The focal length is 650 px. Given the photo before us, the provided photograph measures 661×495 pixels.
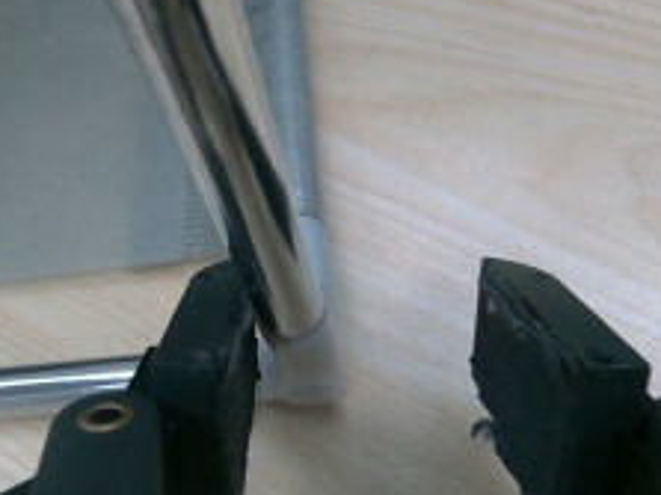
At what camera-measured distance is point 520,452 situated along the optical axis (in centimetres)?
8.3

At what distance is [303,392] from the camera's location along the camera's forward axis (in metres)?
0.121

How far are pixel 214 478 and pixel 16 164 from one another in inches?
4.95

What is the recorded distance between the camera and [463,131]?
0.153 meters

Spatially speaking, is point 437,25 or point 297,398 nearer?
point 297,398

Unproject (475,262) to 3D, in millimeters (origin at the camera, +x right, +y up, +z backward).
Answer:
(30, -3, -135)

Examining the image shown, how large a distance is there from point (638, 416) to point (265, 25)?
0.469 feet

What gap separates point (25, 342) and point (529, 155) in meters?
0.119

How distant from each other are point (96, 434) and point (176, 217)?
9.1cm

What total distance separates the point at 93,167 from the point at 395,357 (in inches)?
3.55

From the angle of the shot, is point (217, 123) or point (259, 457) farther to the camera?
point (259, 457)

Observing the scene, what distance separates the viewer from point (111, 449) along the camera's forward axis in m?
0.060

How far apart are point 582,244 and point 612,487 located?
0.236 feet

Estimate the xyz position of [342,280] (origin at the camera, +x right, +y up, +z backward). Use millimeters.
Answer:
(2, -7, -136)

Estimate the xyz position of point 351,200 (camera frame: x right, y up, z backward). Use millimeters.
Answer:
(5, 11, -147)

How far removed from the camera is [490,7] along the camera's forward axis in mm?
174

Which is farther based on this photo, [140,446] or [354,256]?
[354,256]

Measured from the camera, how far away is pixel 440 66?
165 millimetres

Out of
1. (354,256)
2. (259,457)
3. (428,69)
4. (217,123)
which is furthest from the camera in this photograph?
(428,69)

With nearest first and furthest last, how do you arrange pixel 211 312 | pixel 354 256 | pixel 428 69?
pixel 211 312
pixel 354 256
pixel 428 69

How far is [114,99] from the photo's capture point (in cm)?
17.3

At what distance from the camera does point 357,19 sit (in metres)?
0.177

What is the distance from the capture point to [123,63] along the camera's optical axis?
0.587 feet
